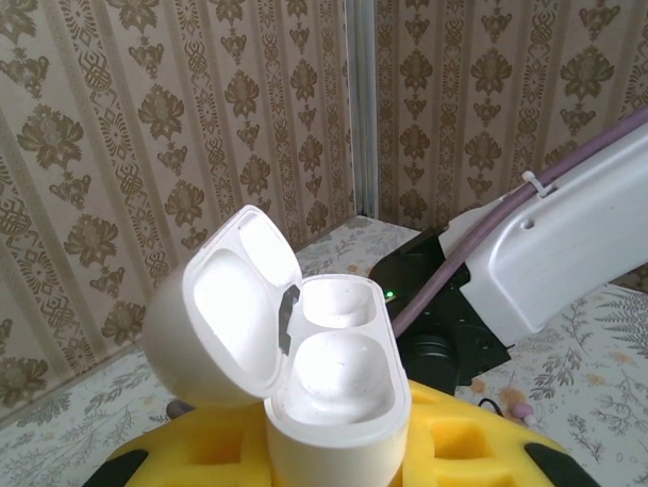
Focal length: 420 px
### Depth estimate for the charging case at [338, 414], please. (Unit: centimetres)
6.0

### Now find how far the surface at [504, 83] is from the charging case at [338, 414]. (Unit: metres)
0.741

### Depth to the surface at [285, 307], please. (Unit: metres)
0.080

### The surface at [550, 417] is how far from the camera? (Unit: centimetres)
43.5

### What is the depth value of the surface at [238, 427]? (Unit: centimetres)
6.9

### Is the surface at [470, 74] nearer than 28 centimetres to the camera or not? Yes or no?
no

